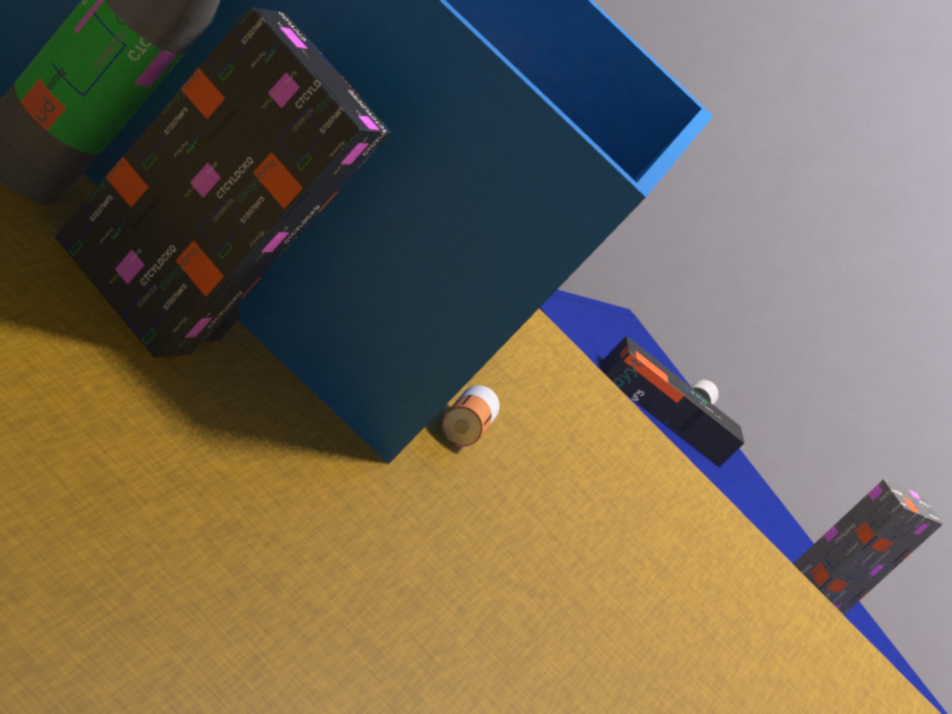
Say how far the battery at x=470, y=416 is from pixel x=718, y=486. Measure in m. Approximately 1.16 m.
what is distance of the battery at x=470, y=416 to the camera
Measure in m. Approximately 1.44 m.
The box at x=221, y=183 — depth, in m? Approximately 1.23 m.
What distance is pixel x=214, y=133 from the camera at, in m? Approximately 1.23 m.
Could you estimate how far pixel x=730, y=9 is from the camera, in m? Approximately 4.37 m.
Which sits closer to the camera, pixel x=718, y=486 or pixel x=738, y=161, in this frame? Pixel x=718, y=486.
